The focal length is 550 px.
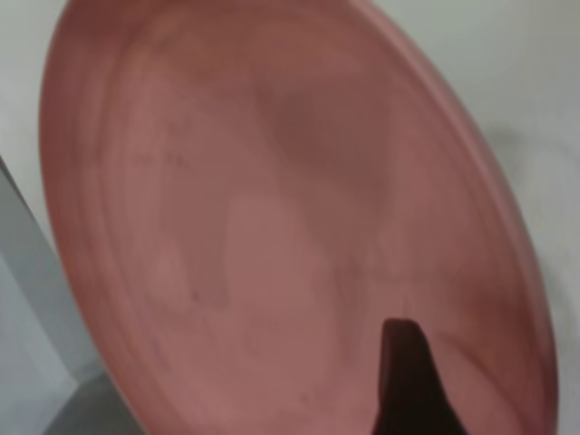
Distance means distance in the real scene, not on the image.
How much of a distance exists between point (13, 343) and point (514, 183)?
71.0 centimetres

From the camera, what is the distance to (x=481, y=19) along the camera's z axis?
340 millimetres

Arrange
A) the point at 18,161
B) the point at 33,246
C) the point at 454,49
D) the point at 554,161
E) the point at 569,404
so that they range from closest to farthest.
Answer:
the point at 569,404 < the point at 554,161 < the point at 454,49 < the point at 18,161 < the point at 33,246

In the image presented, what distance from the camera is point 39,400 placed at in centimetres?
77.1

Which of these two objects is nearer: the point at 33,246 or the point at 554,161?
the point at 554,161

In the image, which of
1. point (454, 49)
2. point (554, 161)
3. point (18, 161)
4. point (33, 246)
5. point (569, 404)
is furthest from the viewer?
point (33, 246)

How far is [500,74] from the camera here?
1.062 ft

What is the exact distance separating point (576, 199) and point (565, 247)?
0.085 feet

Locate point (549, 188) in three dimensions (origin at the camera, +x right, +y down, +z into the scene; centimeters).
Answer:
(13.9, -1.8, 29.2)

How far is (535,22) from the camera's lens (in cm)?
32.3

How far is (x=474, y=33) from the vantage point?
34.0 centimetres

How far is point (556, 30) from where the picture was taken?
315mm

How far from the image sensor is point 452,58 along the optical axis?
34.2 centimetres

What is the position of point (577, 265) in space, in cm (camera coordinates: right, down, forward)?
(14.4, 2.2, 27.5)

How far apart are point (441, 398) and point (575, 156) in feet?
0.802

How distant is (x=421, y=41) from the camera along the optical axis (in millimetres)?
355

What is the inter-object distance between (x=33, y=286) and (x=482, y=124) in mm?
710

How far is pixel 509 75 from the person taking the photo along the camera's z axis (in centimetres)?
32.1

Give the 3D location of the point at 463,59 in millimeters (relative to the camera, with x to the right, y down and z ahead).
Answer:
(109, -99, 338)

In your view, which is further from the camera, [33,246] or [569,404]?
[33,246]

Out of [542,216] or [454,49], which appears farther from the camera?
[454,49]

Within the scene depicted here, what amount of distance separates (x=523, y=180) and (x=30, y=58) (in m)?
0.441
